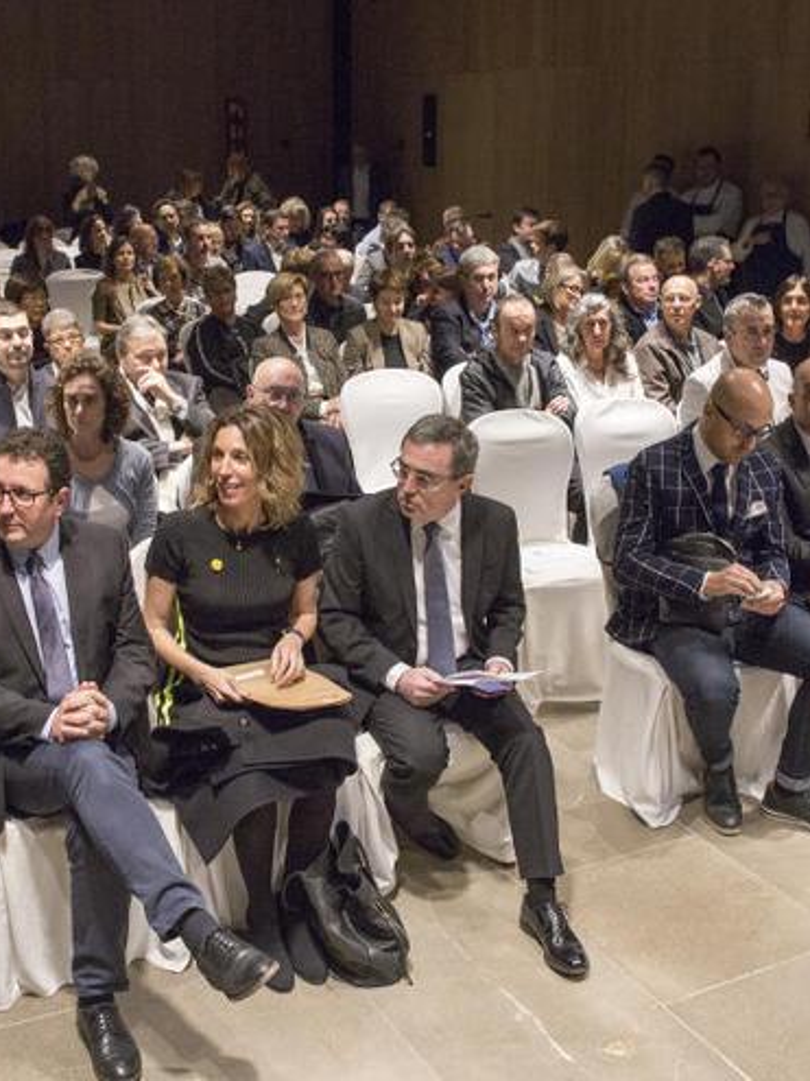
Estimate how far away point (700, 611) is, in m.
4.074
